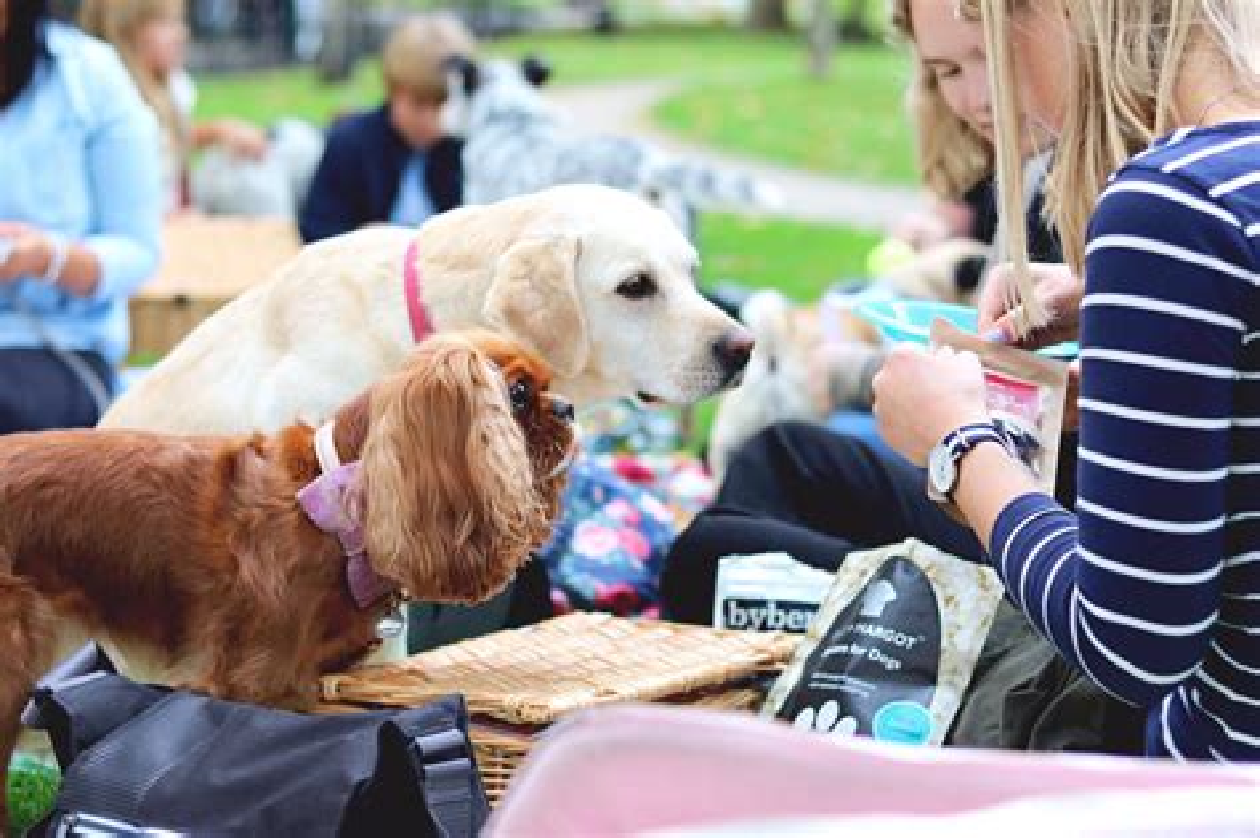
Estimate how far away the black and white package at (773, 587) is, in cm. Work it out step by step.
Edge pixels: (715, 582), (833, 582)
Physical size ≈ 22.3 cm
Apparent size = 833 − 715 = 118 px
Focal length ≈ 2000 px
Depth = focal length × physical size ÷ apparent size = 2000 × 22.3 ÷ 118 = 378.0 cm
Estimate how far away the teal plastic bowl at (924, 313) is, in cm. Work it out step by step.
Edge pixels: (867, 322), (1077, 342)
Physical size ≈ 34.5 cm
Apparent size = √((1077 − 867)² + (342 − 322)²) = 211 px
Depth = focal length × physical size ÷ apparent size = 2000 × 34.5 ÷ 211 = 327.0 cm
